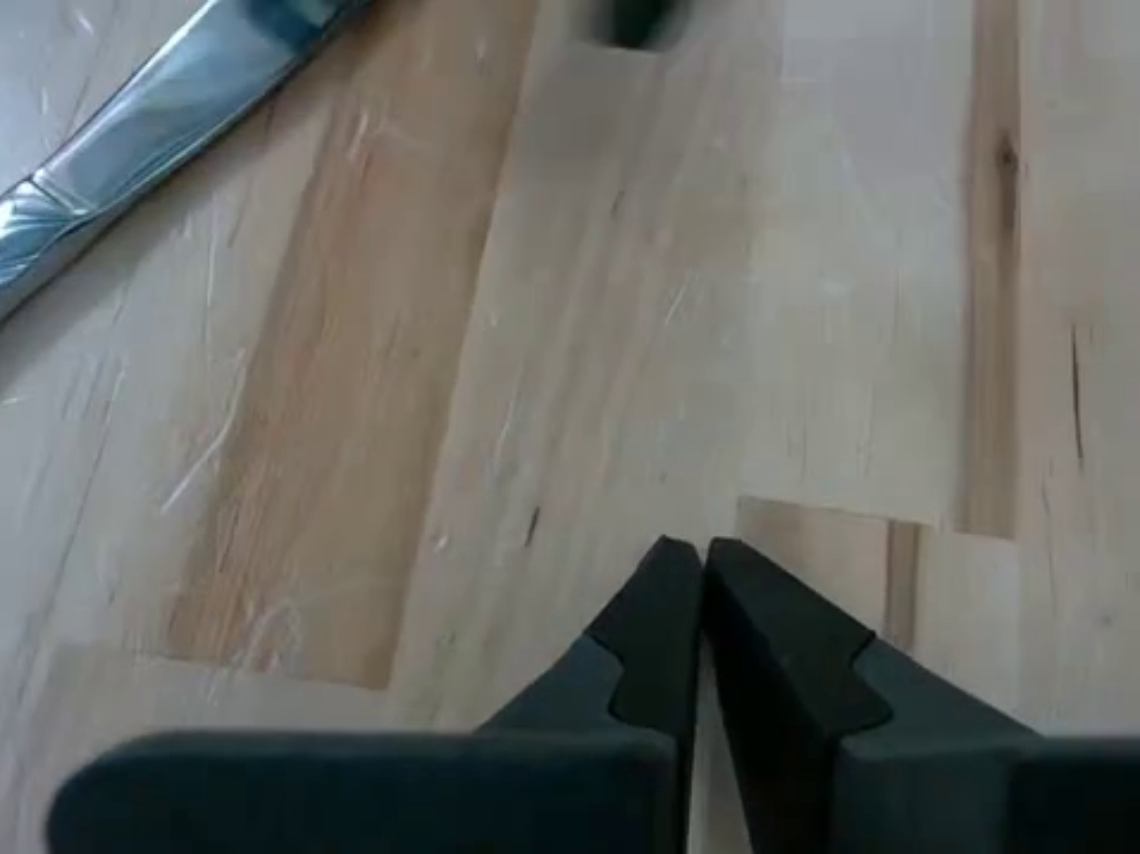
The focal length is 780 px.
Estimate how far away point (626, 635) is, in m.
0.074
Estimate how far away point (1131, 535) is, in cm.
11.5
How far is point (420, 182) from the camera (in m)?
0.119
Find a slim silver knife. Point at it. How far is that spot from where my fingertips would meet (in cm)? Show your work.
Where the fingertips would meet: pixel (704, 571), depth ≈ 11.0 cm
Slim silver knife: pixel (249, 39), depth ≈ 12.1 cm
Ahead = object depth - fingertip depth = 12.1 - 11.0 = 1.1 cm
Right of the fingertips ≈ -7.1 cm
Down from the fingertips ≈ -8.2 cm
Total distance = √(ahead² + right² + down²) = √(1.1² + (-7.1)² + (-8.2)²) = 10.9 cm
